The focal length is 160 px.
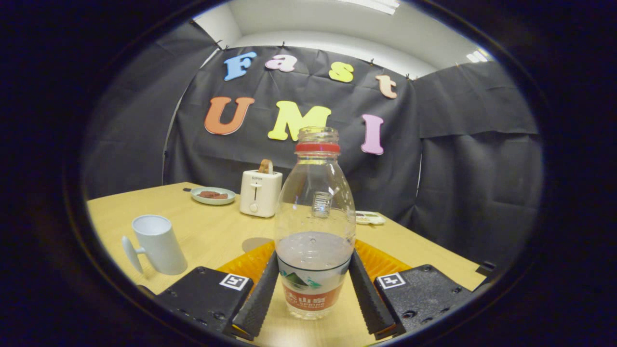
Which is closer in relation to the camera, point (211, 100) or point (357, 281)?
point (357, 281)

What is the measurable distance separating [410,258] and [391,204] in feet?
2.323

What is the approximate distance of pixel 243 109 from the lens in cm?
82.6

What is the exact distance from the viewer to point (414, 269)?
0.217 feet

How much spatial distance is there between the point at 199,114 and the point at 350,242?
117.7 cm

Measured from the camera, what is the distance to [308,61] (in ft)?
2.874

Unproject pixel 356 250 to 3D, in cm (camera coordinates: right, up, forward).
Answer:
(3.6, -6.8, 11.5)

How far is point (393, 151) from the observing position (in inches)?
37.56

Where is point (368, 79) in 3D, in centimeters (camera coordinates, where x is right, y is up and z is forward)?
(43.3, 89.1, 93.4)

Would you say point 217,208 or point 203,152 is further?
point 203,152

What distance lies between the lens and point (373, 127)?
924mm

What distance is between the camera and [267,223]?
436 mm

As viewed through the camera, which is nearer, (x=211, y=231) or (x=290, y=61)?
(x=211, y=231)

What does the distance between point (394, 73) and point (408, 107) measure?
43.8 centimetres

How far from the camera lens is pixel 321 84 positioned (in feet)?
2.927

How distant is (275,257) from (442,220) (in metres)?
1.089

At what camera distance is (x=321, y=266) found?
0.093 meters

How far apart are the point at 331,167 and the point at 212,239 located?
1.051 feet

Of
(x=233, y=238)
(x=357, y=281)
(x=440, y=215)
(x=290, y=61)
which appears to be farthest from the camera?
(x=290, y=61)

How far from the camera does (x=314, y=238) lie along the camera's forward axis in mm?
96

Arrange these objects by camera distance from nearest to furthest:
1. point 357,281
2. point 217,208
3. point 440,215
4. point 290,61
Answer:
point 357,281
point 217,208
point 440,215
point 290,61

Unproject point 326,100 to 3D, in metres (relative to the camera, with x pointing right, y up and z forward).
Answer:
(0.083, 0.586, 0.898)

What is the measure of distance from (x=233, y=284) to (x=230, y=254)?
230mm
